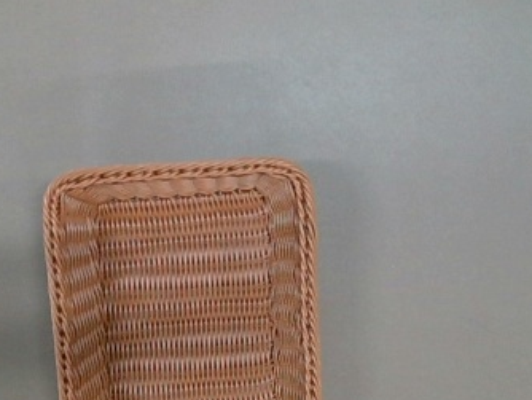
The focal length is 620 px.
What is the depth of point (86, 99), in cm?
59.7
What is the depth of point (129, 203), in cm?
60.7
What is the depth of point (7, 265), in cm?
61.5
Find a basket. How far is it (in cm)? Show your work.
Position in the image: (185, 276)
Opposite edges: (57, 349), (317, 333)
Apparent size = sqrt((317 - 57)^2 + (349 - 333)^2) = 260 px
Real size ≈ 24.1 cm
Distance from the camera = focal length * real size / apparent size = 620 * 24.1 / 260 = 57.5 cm
